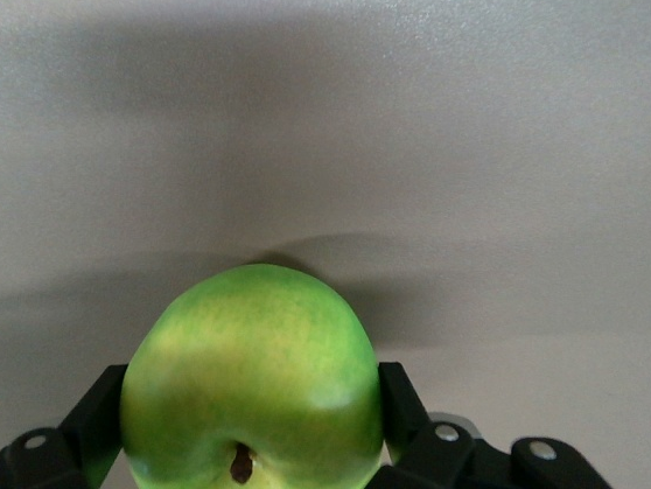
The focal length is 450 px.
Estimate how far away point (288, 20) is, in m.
0.136
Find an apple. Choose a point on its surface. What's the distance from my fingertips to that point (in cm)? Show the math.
Where the fingertips would meet: pixel (255, 375), depth ~ 16.4 cm
Apple: pixel (250, 390), depth ~ 11.4 cm
Ahead = object depth - fingertip depth = 11.4 - 16.4 = -5.0 cm
Right of the fingertips ~ 0.2 cm
Down from the fingertips ~ -1.4 cm
Total distance = sqrt(ahead**2 + right**2 + down**2) = sqrt((-5.0)**2 + 0.2**2 + (-1.4)**2) = 5.2 cm
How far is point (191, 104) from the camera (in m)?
0.147
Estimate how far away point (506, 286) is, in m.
0.165
